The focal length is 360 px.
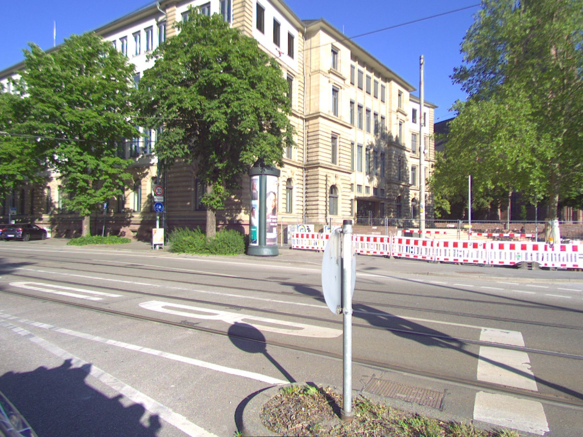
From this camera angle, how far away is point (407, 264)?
1586 cm

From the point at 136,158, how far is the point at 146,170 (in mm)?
1726

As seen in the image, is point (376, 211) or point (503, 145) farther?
point (376, 211)

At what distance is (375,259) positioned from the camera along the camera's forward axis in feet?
59.0

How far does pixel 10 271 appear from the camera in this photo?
11.6m

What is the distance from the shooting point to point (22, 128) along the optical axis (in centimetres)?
2085

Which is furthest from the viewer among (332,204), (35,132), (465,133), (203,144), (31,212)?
(31,212)

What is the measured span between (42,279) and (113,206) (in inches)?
995

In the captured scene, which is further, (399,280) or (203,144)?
(203,144)

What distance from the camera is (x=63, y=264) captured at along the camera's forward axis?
45.9ft

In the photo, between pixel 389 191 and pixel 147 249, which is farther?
pixel 389 191

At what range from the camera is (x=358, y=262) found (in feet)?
54.9

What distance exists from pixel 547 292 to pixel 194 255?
15.1m

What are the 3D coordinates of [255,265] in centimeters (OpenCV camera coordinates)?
(-146, 188, 1488)

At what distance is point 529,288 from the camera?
31.7ft

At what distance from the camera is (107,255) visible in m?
19.4

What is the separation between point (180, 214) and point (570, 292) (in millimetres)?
24959

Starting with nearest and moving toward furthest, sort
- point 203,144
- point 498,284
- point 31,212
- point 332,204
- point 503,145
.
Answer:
point 498,284, point 203,144, point 503,145, point 332,204, point 31,212

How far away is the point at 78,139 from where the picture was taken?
27.3m

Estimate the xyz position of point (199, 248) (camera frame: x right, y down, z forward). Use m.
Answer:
(-4.85, 1.52, 19.09)

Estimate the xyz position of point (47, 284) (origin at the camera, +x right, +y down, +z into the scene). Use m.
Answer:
(-6.16, 1.62, 9.05)

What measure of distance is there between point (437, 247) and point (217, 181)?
36.8 feet

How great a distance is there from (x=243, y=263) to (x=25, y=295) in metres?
8.73
